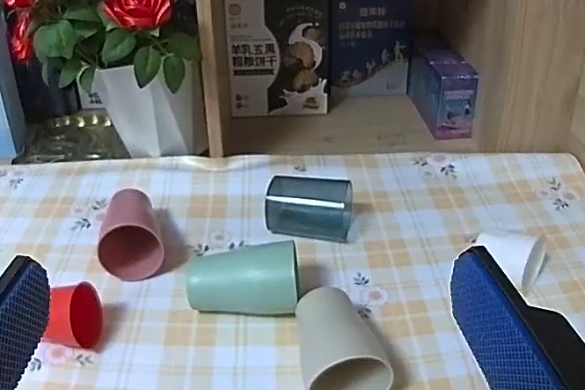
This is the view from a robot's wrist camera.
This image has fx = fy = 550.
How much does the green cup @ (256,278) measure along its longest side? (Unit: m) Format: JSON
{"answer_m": 0.106}

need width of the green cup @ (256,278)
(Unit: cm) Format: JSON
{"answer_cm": 6.3}

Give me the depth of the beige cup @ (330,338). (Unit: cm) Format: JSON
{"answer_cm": 40.7}

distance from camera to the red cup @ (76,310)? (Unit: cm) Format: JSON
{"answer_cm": 48.0}

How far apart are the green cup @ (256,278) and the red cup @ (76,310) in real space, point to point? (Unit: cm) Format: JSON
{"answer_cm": 17.6}

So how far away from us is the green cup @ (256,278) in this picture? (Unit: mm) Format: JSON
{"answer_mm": 490}

